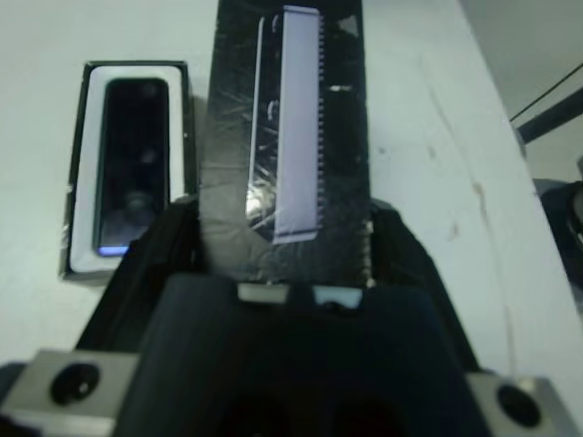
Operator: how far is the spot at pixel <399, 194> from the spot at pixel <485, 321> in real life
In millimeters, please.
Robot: 87 mm
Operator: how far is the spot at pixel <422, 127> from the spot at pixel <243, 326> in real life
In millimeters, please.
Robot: 204 mm
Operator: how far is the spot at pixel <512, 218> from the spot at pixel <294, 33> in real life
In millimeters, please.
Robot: 183 mm
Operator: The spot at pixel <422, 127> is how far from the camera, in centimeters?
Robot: 20.9 cm
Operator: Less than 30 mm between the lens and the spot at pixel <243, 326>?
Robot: no
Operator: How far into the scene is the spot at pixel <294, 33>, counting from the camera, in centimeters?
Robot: 11.0 cm
